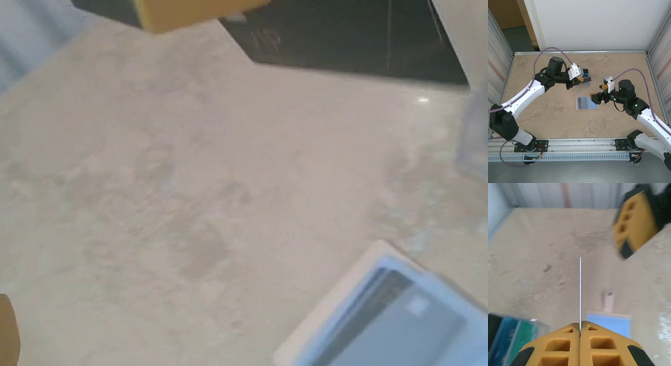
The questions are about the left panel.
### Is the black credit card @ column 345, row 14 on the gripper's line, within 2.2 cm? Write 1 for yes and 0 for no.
0

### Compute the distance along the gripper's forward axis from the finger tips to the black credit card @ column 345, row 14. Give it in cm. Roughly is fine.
That'd be 6 cm.

